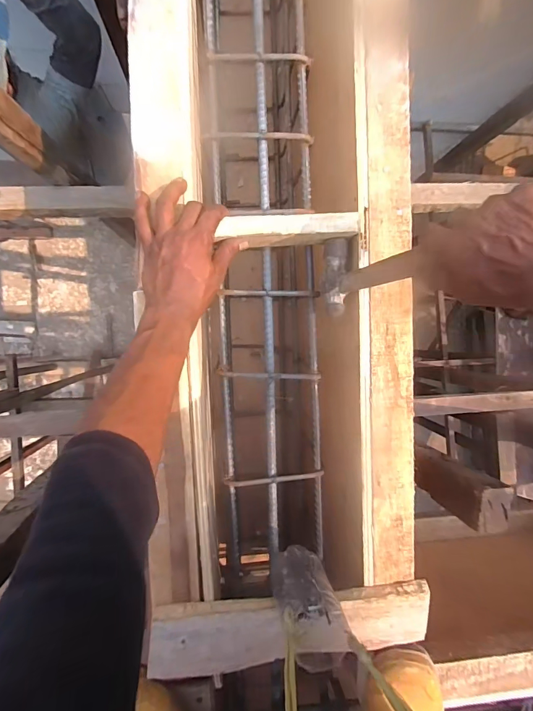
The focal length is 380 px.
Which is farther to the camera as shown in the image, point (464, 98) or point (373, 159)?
point (464, 98)

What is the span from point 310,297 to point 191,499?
0.305m

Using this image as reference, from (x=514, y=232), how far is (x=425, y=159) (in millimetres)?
2063

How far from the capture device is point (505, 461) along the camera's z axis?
0.939 m

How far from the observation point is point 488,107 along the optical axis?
1848mm

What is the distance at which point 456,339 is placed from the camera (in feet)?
6.946

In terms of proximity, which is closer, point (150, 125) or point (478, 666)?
point (150, 125)

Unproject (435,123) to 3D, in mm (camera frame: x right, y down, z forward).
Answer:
(890, -1221, 2005)

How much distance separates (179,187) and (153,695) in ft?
1.941

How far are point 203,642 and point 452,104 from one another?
2397 millimetres

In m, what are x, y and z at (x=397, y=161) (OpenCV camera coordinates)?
(0.164, -0.241, 0.475)

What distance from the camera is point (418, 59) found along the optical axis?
1.805m

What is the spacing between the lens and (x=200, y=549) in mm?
471

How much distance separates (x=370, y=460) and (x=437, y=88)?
213.6 cm

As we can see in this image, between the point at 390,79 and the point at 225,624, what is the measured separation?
69.2cm

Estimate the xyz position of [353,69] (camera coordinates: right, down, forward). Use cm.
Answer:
(10.6, -34.6, 46.1)

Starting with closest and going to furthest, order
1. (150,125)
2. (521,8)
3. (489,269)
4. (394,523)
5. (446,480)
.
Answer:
(489,269), (150,125), (394,523), (446,480), (521,8)

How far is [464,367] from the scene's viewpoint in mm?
2036

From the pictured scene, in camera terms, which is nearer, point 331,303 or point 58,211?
point 331,303

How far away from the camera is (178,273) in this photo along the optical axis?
1.335ft

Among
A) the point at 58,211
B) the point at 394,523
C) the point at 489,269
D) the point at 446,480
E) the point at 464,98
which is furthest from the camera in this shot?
the point at 464,98

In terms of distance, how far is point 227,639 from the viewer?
0.458 meters

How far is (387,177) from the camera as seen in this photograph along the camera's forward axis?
0.474 meters
